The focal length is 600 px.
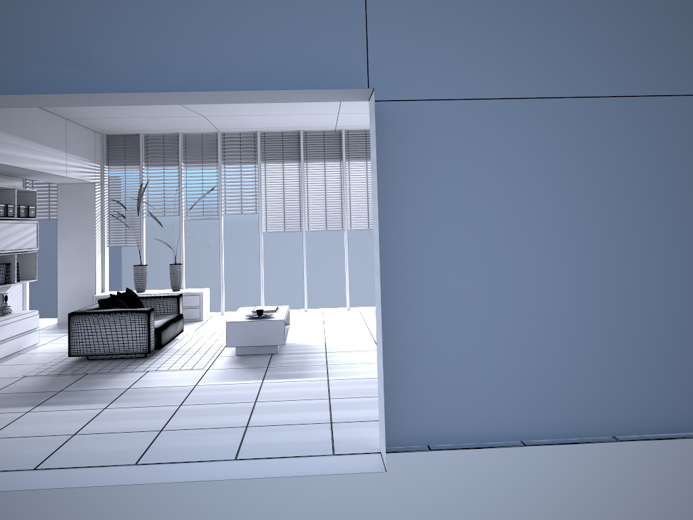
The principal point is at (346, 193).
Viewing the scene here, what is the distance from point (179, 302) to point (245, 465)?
15.5 feet

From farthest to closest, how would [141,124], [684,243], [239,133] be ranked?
[239,133] → [141,124] → [684,243]

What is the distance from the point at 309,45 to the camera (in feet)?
12.8

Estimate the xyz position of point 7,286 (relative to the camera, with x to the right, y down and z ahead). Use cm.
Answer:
(-422, 115, 743)

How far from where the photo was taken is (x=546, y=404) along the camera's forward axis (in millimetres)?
3852

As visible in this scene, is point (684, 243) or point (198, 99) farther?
point (684, 243)

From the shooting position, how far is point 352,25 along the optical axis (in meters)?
3.92

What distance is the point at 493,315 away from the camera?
3867mm

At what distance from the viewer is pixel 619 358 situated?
389cm

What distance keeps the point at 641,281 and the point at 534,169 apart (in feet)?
3.32

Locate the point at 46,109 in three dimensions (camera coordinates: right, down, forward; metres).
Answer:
(-3.95, -1.11, 7.85)

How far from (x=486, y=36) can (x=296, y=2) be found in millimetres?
1284

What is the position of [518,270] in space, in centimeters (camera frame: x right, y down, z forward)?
(112, 50, 389)

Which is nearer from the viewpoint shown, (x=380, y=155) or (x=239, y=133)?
(x=380, y=155)

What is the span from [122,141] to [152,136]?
1.62 ft

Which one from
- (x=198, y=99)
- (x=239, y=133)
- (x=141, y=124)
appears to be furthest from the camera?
(x=239, y=133)

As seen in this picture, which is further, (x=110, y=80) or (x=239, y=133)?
(x=239, y=133)

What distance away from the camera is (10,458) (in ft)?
12.4

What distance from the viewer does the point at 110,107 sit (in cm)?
788

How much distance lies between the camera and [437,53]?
12.9ft

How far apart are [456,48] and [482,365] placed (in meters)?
2.08

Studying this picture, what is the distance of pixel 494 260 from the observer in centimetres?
389

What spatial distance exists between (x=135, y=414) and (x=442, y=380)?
2.45 metres
